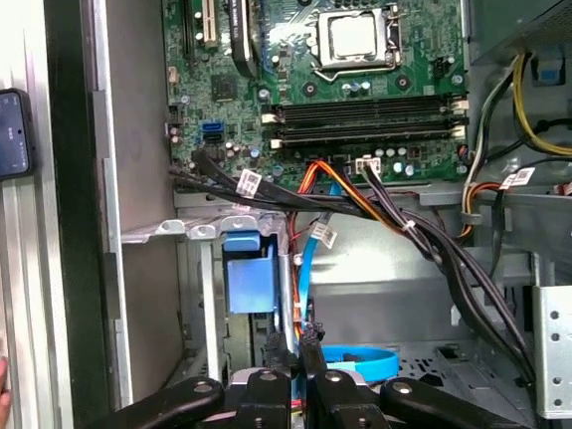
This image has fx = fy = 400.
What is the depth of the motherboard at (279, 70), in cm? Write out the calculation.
Actual size ≈ 24.3 cm
Opposite edges: (167, 70), (465, 70)
Size in pixels = 465 - 167 = 298 px
Depth = focal length × actual size / size in pixels = 400 × 24.3 / 298 = 32.6 cm
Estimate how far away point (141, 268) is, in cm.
27.0
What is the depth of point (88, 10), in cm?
18.1
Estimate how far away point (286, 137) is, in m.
0.31
